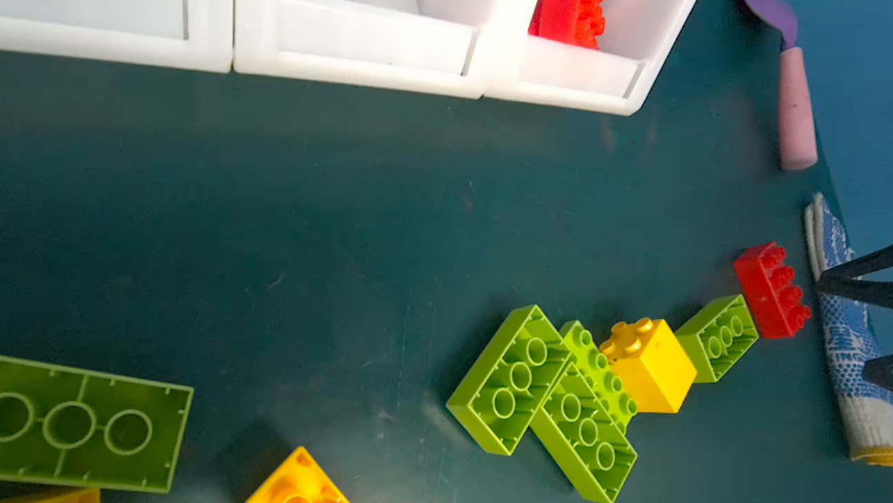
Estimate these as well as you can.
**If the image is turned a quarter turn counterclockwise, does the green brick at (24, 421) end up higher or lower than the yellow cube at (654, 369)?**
Lower.

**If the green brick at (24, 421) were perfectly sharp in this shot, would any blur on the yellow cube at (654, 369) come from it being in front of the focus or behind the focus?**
Behind the focus.

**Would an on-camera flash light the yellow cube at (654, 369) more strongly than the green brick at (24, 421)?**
No.

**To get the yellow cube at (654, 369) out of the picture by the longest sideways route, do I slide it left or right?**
Left.

